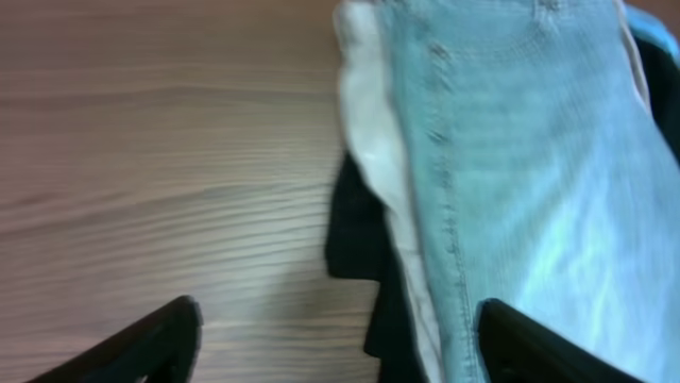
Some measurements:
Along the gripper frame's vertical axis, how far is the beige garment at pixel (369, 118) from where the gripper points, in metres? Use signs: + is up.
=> 0.002
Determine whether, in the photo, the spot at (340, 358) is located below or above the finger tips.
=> Below
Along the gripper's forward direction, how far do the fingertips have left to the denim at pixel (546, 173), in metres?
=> 0.178
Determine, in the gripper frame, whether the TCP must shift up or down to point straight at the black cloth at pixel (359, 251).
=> down
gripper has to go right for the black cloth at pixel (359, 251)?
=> Yes
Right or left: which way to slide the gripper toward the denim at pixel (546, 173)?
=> right
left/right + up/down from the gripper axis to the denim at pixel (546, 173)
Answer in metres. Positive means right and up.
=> (0.162, -0.028)
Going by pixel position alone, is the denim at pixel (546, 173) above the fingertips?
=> Yes
